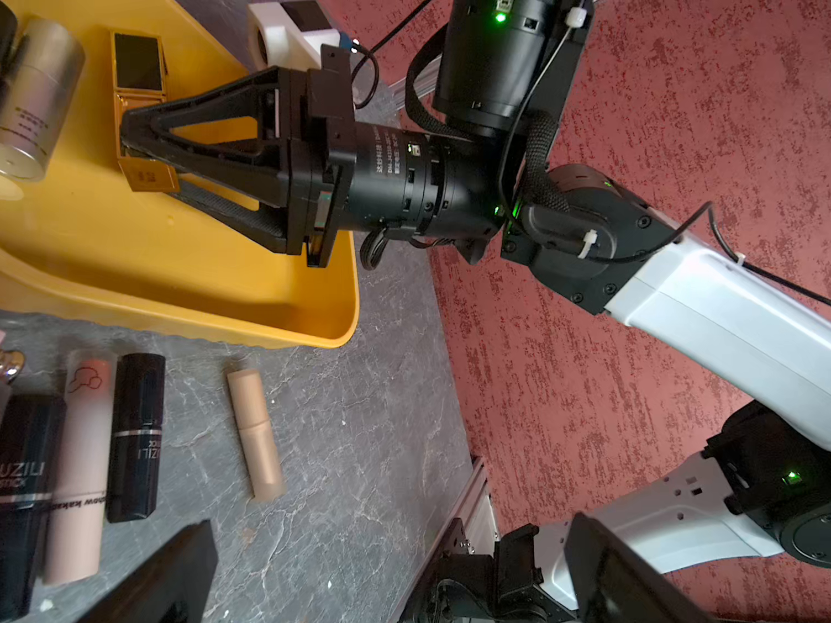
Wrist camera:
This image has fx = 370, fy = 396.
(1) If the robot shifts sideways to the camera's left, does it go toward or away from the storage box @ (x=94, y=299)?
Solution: toward
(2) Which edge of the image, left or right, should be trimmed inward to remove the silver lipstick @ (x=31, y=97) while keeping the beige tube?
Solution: left
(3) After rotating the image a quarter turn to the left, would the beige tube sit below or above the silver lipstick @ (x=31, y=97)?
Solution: above
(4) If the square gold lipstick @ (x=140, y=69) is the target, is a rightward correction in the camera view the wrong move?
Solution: yes
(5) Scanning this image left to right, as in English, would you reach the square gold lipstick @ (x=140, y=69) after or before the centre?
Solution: before
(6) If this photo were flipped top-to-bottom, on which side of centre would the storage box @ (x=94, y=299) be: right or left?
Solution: left
